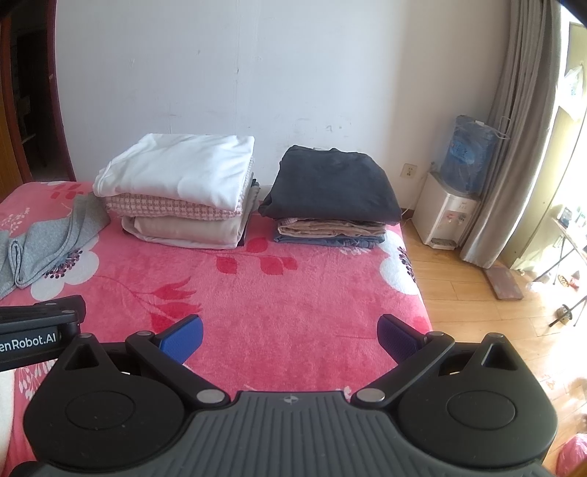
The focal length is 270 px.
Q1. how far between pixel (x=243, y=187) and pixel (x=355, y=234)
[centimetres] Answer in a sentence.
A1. That's roughly 24.3cm.

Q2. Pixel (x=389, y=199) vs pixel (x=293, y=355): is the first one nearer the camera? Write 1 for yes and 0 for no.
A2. 0

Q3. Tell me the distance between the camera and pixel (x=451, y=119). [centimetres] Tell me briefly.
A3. Roughly 115.9cm from the viewpoint.

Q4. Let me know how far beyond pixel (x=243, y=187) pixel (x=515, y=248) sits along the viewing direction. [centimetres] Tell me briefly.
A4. 74.7cm more distance.

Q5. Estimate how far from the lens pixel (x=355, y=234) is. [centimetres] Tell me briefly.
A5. Around 56.0cm.

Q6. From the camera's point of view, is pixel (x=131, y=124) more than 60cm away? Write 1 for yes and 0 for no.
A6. 1

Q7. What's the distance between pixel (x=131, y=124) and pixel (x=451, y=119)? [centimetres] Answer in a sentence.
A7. I'd say 174.2cm.

